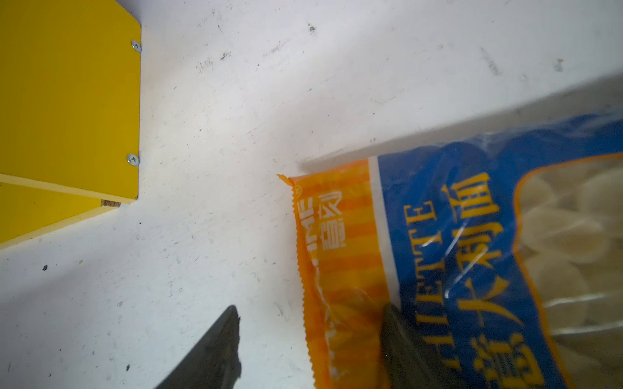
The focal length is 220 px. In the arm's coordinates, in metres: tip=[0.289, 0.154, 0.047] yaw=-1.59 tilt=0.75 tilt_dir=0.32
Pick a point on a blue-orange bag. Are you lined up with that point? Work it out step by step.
Blue-orange bag: at (438, 252)
Where the gripper would land, going straight down: (312, 310)
Error right in the image ≈ 0.055 m
Error up in the image ≈ 0.025 m
Image right, in the arm's axes = (cos(yaw), sin(yaw)) = (cos(-1.59), sin(-1.59)) = (-0.019, -1.000)
Image up, in the arm's axes = (-sin(yaw), cos(yaw)) = (1.000, -0.019)
Move = error right * image right + error up * image up = 0.055 * (-0.019, -1.000) + 0.025 * (1.000, -0.019) = (0.024, -0.055) m
Target = tip + move = (0.289, 0.154) + (0.024, -0.055) = (0.313, 0.099) m
Length of the move = sqrt(0.024^2 + (-0.055)^2) = 0.060 m
Lined up (within 0.02 m)? 0.060 >= 0.02, so no
